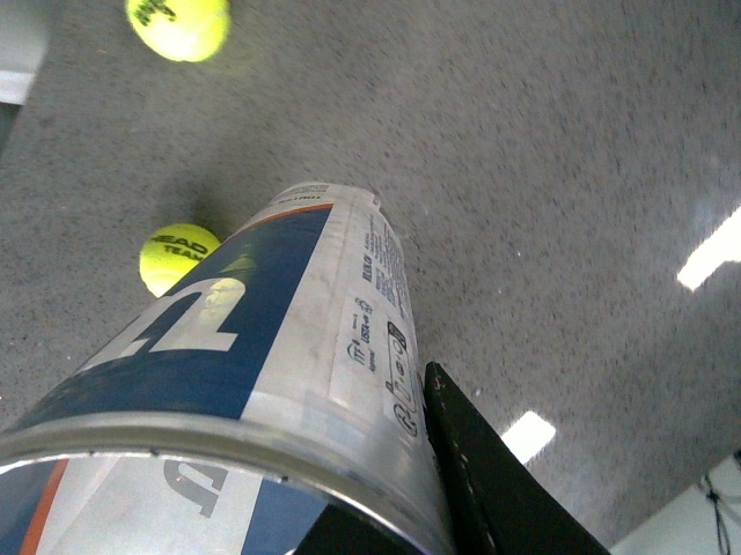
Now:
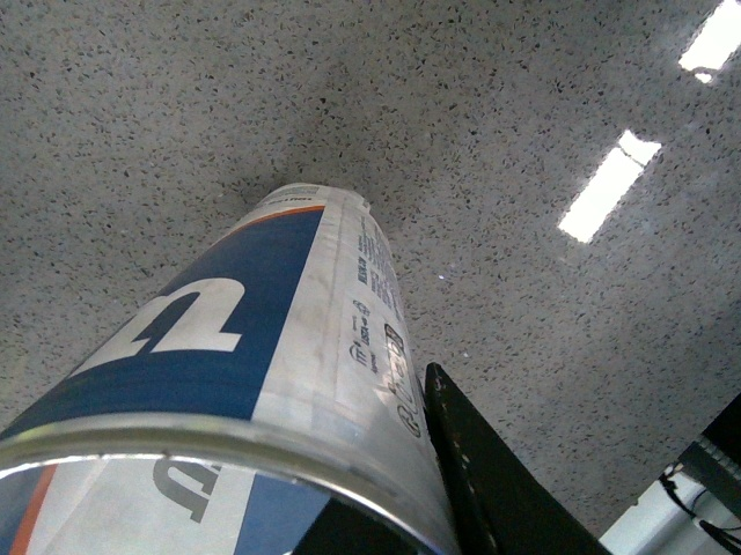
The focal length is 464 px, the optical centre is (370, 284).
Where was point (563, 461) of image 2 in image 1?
[669, 397]
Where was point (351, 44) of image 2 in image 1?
[553, 50]
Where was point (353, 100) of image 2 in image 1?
[548, 88]
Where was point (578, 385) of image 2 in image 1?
[690, 329]
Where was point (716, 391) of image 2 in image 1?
out of view
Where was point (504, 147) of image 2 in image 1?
[653, 130]
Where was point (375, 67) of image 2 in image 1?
[567, 67]
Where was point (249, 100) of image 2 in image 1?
[476, 82]
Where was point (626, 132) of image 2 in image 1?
out of view
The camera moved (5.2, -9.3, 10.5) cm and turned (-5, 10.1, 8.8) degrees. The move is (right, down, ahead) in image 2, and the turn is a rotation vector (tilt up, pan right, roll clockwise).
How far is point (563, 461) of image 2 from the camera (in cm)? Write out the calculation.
Match in image 1: (669, 397)
Lens distortion: small
Corrected for the turn = (669, 397) rotated by (5, -10.1, -8.8) degrees = (570, 311)
Parallax in y = 311 - 461 = -150 px
Pixels from centre = 311 - 284 = 27 px
Depth = (focal length * move down - pixels from centre * move ahead) / parallax = (464 * (-9.3) - 27 * 10.5) / (-150) = (-4315.2 - 283.5) / (-150) = -4598.7 / (-150) = 30.7 cm
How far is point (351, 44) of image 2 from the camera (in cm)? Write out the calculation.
Match in image 1: (553, 50)
Lens distortion: small
Corrected for the turn = (553, 50) rotated by (5, -10.1, -8.8) degrees = (430, -10)
Parallax in x = 430 - 351 = 79 px
Pixels from centre = 430 - 370 = 60 px
Depth = (focal length * move right - pixels from centre * move ahead) / parallax = (464 * 5.2 - 60 * 10.5) / 79 = (2412.8 - 630) / 79 = 1782.8 / 79 = 22.6 cm
